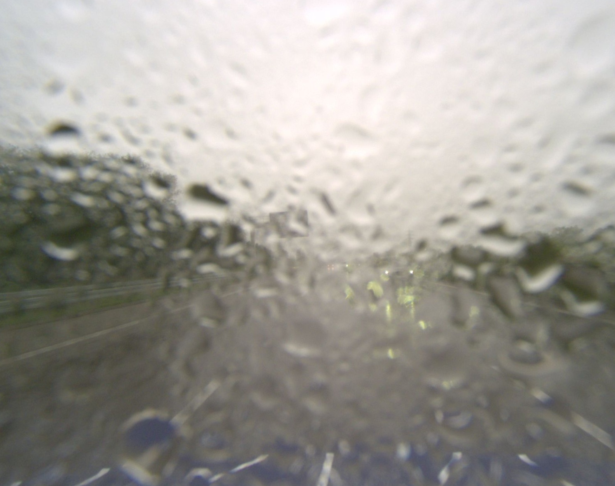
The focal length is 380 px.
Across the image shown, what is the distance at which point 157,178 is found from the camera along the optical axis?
150 feet

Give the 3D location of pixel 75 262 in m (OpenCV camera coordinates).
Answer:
(-18.14, 1.62, 30.82)

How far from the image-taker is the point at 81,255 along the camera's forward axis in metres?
30.9

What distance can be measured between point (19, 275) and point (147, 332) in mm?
29393

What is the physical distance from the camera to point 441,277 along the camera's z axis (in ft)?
82.4

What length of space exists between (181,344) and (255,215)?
46.6 meters

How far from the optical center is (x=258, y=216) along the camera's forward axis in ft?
179

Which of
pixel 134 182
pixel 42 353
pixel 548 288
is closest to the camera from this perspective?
pixel 42 353

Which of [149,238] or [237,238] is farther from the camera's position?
[237,238]

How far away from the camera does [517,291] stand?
14515 millimetres

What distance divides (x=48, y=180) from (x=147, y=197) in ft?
52.7

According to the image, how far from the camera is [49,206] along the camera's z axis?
30.9m

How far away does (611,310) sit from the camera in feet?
30.3

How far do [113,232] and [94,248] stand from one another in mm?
2530

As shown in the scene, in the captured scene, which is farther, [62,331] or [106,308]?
[106,308]

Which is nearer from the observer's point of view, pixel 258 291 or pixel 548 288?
pixel 548 288

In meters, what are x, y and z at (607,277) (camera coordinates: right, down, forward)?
(9.08, 1.03, 10.72)

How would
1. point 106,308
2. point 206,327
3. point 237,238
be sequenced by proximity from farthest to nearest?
point 237,238, point 106,308, point 206,327

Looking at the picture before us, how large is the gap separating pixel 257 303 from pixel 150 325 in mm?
5238

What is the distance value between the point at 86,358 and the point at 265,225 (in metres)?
47.0

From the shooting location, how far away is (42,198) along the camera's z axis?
30804mm

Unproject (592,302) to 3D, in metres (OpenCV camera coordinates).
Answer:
(8.01, 1.67, 9.92)

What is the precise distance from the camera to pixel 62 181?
3197 cm
